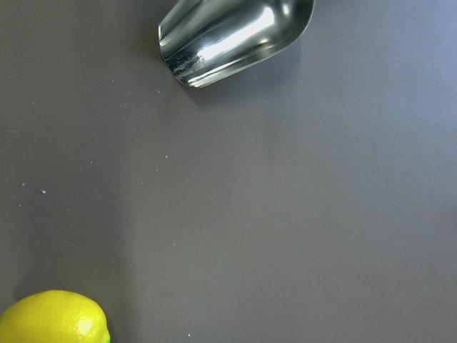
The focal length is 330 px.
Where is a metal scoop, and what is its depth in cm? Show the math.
Pixel: (228, 39)
Opposite edges: (158, 43), (290, 43)
Span in the image = 290 − 158 = 132 px
Actual span ≈ 12.0 cm
Distance = focal length × actual span / span in the image = 330 × 12.0 / 132 = 30.0 cm
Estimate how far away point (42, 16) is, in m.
0.304
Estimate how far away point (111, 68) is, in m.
0.313
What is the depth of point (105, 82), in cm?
31.3
